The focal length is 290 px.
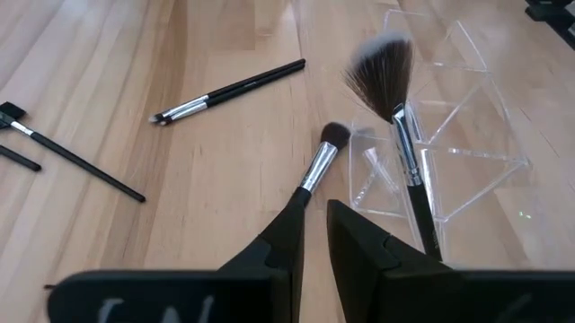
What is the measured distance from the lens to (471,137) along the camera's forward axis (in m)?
0.257

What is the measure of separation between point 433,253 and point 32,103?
0.316 meters

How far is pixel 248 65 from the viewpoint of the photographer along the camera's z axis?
0.284m

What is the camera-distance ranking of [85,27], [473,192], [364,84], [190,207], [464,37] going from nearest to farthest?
[364,84]
[190,207]
[473,192]
[85,27]
[464,37]

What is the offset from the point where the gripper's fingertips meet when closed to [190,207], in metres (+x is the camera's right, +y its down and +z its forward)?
(-0.078, 0.011, 0.089)

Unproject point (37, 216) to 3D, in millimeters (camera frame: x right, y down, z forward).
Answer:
(-163, 34, 186)

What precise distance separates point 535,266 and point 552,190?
0.076 metres

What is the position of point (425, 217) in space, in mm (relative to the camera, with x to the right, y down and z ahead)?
(71, 28, 152)

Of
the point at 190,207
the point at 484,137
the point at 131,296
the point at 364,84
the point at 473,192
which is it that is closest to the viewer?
the point at 131,296

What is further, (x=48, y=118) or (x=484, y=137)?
(x=484, y=137)

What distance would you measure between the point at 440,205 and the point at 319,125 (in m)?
0.114

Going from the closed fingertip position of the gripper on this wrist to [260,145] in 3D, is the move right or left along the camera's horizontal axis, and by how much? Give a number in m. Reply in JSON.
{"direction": "left", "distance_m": 0.034}

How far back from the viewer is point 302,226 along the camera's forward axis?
84 millimetres

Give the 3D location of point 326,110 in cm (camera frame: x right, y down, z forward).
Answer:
(3.3, -4.8, 26.0)

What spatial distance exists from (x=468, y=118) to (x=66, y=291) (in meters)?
0.311

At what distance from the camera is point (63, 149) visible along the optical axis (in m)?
0.211

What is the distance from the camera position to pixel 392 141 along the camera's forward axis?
9.69 inches

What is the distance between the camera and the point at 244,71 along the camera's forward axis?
0.916 ft

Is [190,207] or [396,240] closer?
[396,240]

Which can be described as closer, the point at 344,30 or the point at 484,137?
the point at 484,137

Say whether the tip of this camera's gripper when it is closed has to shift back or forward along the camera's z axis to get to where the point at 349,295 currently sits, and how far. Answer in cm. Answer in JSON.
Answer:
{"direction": "back", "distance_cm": 3.0}

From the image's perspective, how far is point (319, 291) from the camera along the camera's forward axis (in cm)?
17.6

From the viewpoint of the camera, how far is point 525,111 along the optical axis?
0.283 metres

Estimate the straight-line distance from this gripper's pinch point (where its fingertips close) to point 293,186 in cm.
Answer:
10.5

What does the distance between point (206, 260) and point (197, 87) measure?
0.156 m

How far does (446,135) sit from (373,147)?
0.072 m

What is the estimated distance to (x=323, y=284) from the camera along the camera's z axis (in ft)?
0.585
